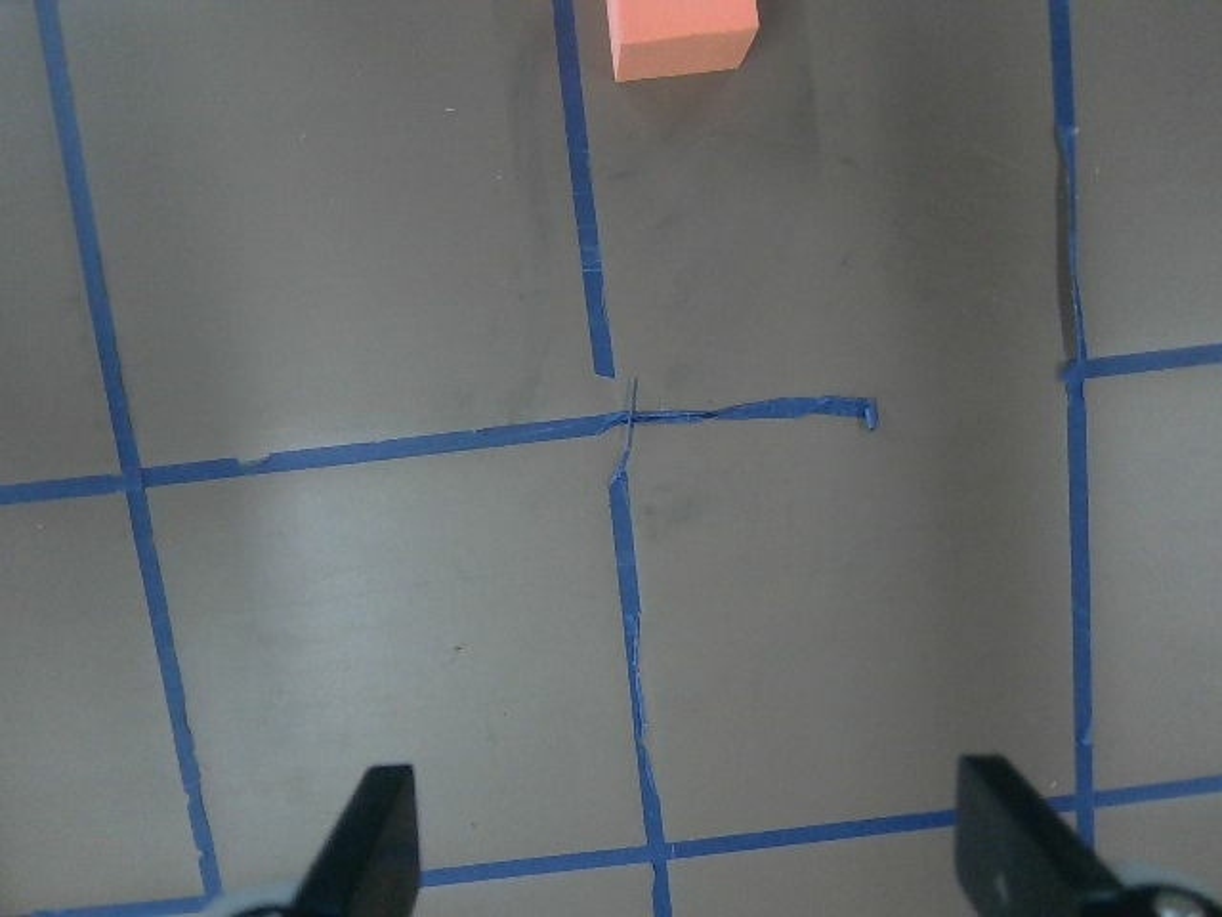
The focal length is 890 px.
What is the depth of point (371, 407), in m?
0.440
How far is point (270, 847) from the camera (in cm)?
47.6
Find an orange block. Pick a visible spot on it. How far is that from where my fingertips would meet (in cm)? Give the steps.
Where the fingertips would meet: at (681, 781), depth ≈ 16.0 cm
Orange block: at (659, 37), depth ≈ 37.0 cm
Ahead = object depth − fingertip depth = 37.0 − 16.0 = 21.0 cm
Right of the fingertips ≈ 0.7 cm
Down from the fingertips ≈ -23.5 cm
Straight-line distance = √(ahead² + right² + down²) = √(21.0² + 0.7² + (-23.5)²) = 31.5 cm
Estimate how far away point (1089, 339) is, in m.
0.441
